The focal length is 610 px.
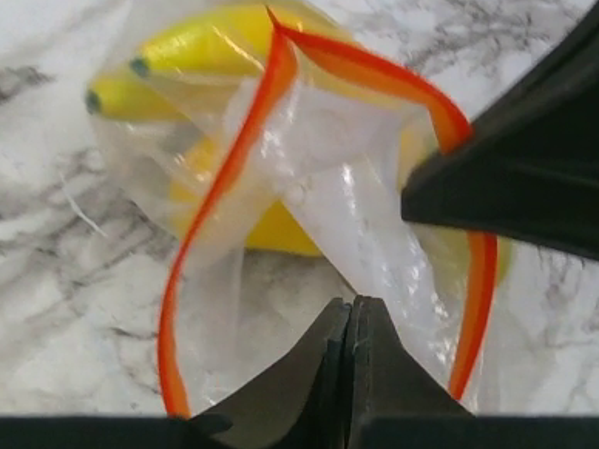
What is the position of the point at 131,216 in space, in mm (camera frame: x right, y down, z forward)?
(-82, -4, 315)

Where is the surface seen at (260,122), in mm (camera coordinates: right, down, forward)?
(-12, -32, 197)

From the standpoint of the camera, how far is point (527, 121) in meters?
0.16

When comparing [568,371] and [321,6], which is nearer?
[568,371]

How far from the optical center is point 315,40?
0.611 ft

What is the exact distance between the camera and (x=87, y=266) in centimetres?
30.3

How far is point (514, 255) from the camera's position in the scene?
37.2 cm

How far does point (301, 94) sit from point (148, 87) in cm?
5.9

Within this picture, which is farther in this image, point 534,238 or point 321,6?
point 321,6

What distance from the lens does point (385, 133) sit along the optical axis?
0.618 feet

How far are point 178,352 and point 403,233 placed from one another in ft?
0.49

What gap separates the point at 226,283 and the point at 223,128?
12.0 cm

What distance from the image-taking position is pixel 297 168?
0.20 metres

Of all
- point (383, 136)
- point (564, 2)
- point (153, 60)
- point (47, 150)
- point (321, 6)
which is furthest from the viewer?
point (564, 2)

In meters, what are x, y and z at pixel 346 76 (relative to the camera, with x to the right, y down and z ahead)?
(0.015, -0.046, 0.188)

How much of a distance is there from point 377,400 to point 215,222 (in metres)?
0.14

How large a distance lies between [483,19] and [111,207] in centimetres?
28.6

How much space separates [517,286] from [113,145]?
0.25 metres

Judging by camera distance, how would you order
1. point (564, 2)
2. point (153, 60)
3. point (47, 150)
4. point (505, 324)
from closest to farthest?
point (153, 60), point (47, 150), point (505, 324), point (564, 2)

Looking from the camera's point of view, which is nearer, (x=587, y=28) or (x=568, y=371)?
(x=587, y=28)

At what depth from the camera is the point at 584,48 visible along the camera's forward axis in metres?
0.15

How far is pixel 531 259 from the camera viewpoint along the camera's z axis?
375 mm

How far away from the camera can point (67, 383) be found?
285mm
